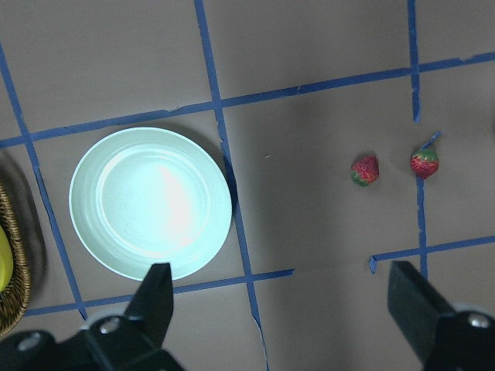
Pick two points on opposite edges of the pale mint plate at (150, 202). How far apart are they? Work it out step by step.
Actual size ≈ 19.5 cm
Edges: (70, 205), (230, 201)
Size in pixels = √((230 − 70)² + (205 − 201)²) = 160 px
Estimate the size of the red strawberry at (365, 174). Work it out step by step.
Actual size ≈ 3.6 cm
Edges: (365, 157), (365, 185)
Size in pixels = 185 − 157 = 28 px
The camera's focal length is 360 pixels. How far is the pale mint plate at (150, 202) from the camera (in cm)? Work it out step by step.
Depth = focal length × actual size / size in pixels = 360 × 19.5 / 160 = 43.9 cm
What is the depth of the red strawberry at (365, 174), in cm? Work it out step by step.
Depth = focal length × actual size / size in pixels = 360 × 3.6 / 28 = 46.3 cm
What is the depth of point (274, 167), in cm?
45.5
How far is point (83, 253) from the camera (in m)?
0.48
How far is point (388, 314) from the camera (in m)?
0.52
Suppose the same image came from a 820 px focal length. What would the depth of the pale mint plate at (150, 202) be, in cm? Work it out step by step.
Depth = focal length × actual size / size in pixels = 820 × 19.5 / 160 = 99.9 cm
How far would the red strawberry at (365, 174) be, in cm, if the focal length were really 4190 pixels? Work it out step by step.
Depth = focal length × actual size / size in pixels = 4190 × 3.6 / 28 = 538.7 cm
